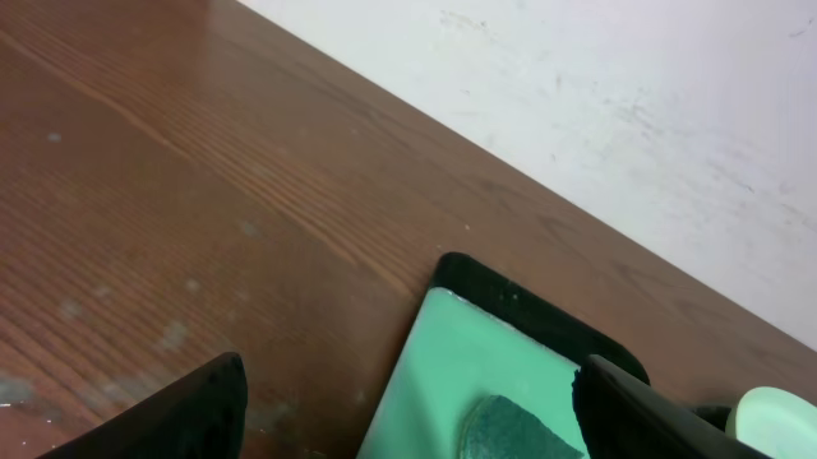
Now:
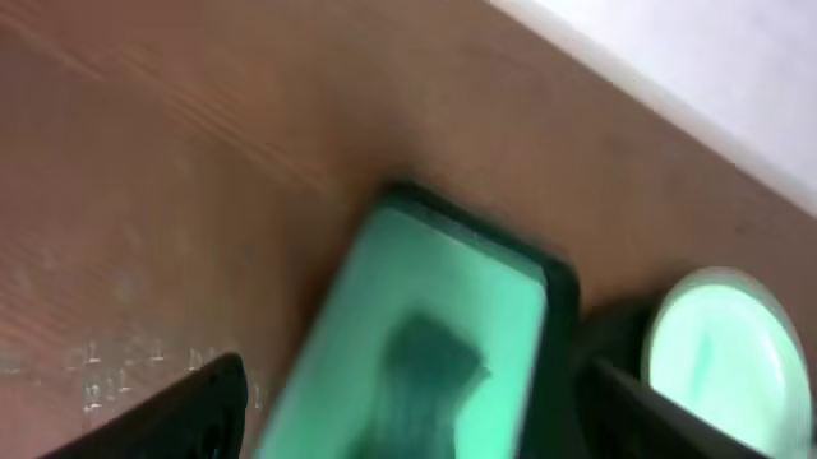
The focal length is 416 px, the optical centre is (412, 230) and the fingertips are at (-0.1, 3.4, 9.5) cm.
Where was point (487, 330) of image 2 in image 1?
[555, 417]
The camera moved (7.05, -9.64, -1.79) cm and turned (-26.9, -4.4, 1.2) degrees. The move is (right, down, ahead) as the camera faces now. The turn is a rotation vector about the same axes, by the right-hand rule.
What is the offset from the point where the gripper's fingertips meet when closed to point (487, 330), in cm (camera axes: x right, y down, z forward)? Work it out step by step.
Match in image 1: (555, 417)
Lens distortion: small
Corrected for the turn = (555, 417) rotated by (26.9, 4.4, -1.2) degrees = (580, 209)
Parallax in y = 209 − 330 = -121 px
Pixels from centre = 209 − 230 = -21 px
Depth = (focal length × move down − pixels from centre × move ahead) / parallax = (416 × (-9.64) − (-21) × (-1.79)) / (-121) = (-4010.24 − 37.59) / (-121) = -4047.83 / (-121) = 33.5 cm
Right of the camera = (x − centre x) × depth / focal length = (487 − 412) × 33.5 / 416 = 6.0 cm
Down from the camera = (y − centre y) × depth / focal length = (330 − 230) × 33.5 / 416 = 8.1 cm
From the fingertips = (right, down, depth) − fingertips = (6.0, 8.1, 33.5) − (-0.1, 3.4, 9.5) = (6.1, 4.7, 24.0) cm
Between the fingers? no
